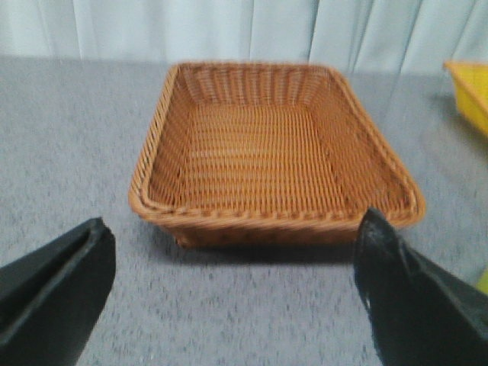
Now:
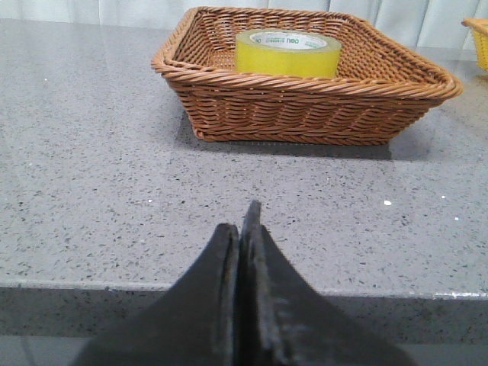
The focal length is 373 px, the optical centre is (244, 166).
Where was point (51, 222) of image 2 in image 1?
out of view
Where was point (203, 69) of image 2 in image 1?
[178, 212]
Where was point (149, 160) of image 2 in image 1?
[131, 284]
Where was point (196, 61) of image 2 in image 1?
[176, 140]
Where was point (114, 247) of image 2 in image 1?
out of view
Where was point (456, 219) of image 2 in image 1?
hidden
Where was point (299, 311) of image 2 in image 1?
on the gripper
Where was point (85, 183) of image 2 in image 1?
hidden
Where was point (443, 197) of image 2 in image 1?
hidden
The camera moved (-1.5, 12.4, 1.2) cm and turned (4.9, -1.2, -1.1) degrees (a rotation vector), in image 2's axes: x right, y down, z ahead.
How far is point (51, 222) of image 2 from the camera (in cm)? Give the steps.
Same point in image 1: out of view, so can't triangulate
Estimated depth ~ 21.8 cm
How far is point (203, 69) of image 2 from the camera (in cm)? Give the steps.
Same point in image 1: (178, 212)
Lens distortion: small
Corrected for the turn = (178, 212) rotated by (-4.9, 1.2, 1.1) degrees = (184, 243)
Shift in y = 243 - 69 = 174 px
Pixels from centre = 243 - 166 = 77 px
Depth = (focal length * move down - pixels from centre * move ahead) / shift = (373 * 12.4 - 77 * 1.2) / 174 = (4625.2 - 92.4) / 174 = 4532.8 / 174 = 26.1 cm
